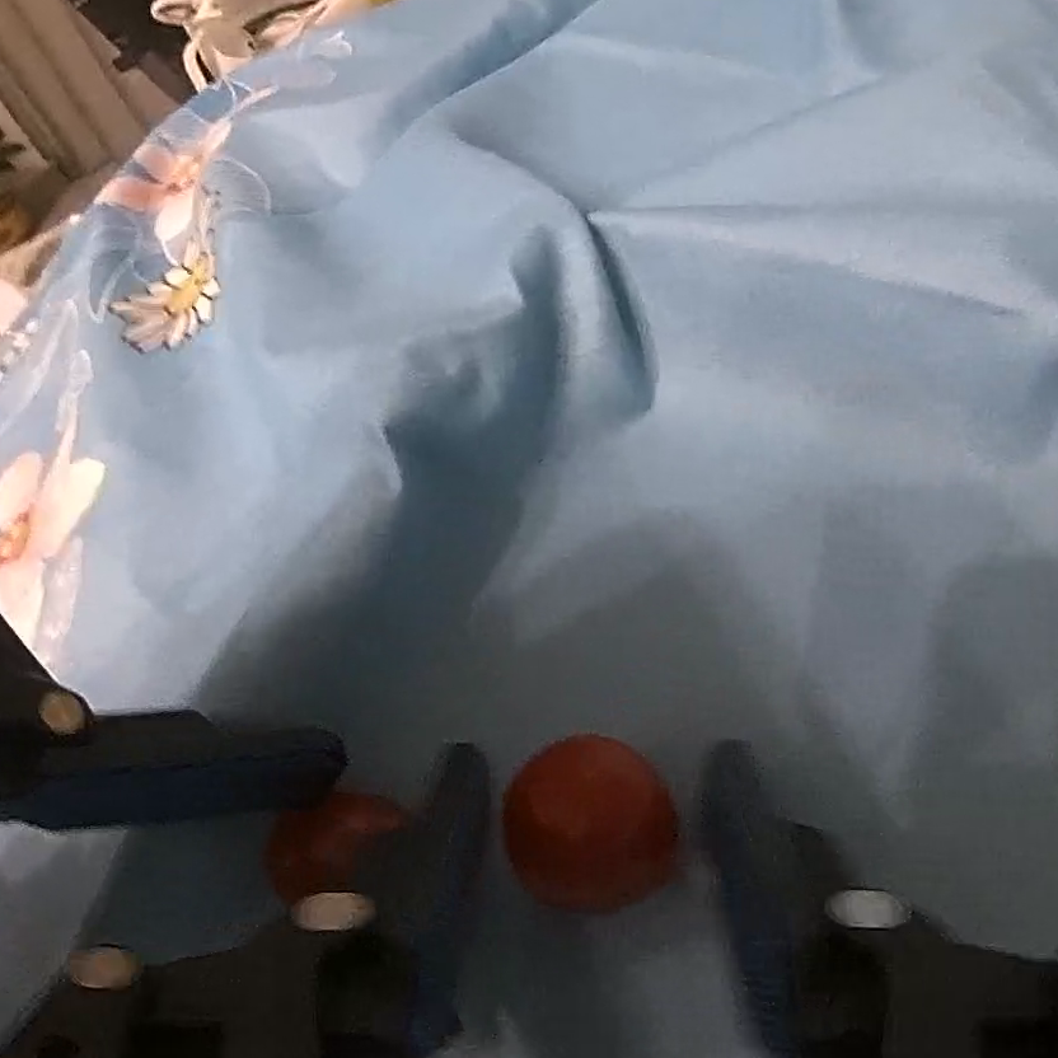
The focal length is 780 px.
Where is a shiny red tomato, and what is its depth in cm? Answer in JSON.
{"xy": [588, 818], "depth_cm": 10.8}
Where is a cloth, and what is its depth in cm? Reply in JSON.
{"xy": [955, 324], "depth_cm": 12.7}
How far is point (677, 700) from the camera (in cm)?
13.4
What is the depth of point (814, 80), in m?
0.209
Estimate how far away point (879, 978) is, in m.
0.067
